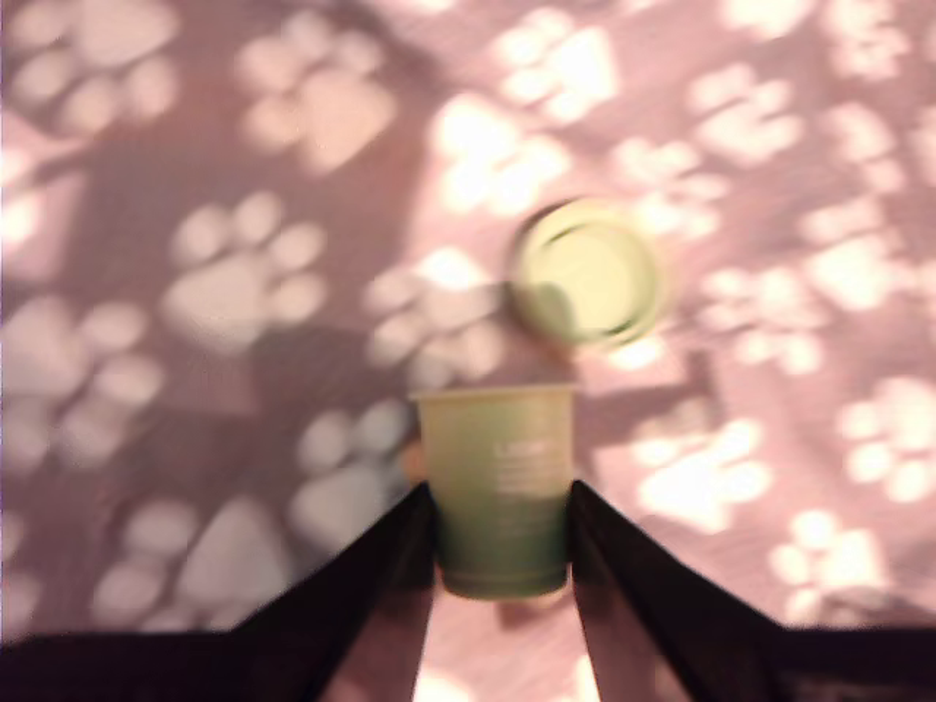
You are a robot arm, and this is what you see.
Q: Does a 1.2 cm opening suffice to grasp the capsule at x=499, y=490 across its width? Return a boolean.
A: false
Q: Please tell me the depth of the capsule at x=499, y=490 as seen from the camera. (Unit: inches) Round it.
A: 4 in
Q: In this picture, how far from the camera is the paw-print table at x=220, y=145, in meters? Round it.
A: 0.14 m
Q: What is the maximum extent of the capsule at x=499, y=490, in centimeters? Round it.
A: 4 cm
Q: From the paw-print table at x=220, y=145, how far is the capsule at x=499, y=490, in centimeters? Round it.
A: 10 cm
